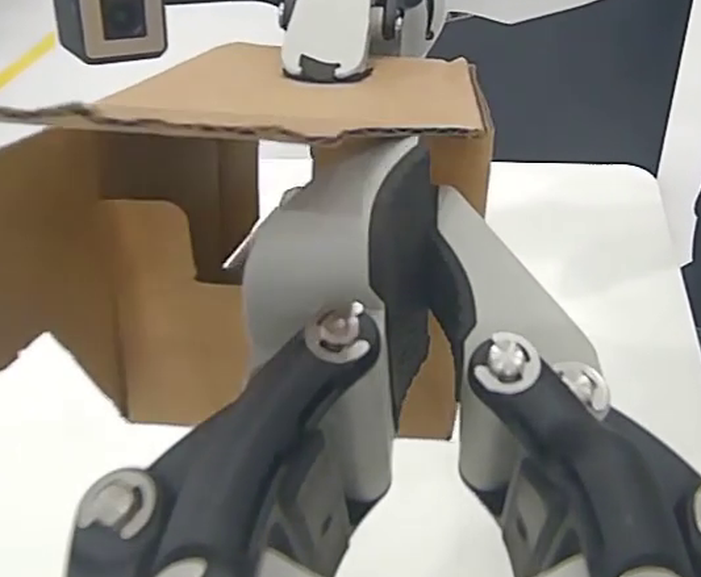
the spot at 29,289 camera range (inches) ... 6
camera-nearest of the spot at 303,312 and the spot at 166,316 ... spot at 303,312
depth to the spot at 371,95 (inches) ... 6
the spot at 522,134 distance from viewpoint (inches) ... 47
proximity winner the spot at 119,296 vs the spot at 70,455 ... spot at 119,296
